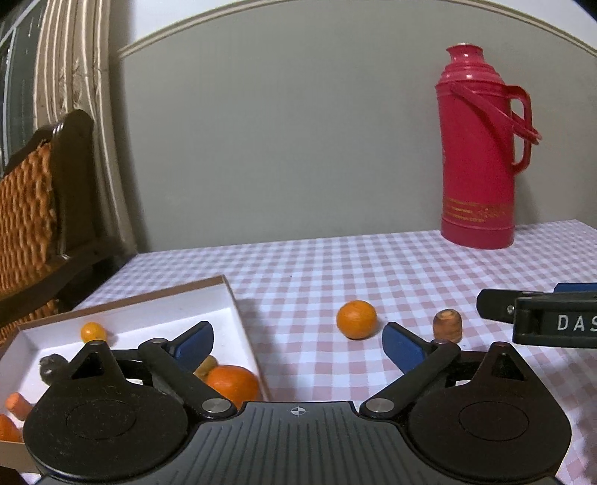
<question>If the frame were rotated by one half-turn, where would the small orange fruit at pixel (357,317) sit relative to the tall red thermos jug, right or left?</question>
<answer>Right.</answer>
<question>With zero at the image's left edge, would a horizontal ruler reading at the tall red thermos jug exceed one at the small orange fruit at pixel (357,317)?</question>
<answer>Yes.</answer>
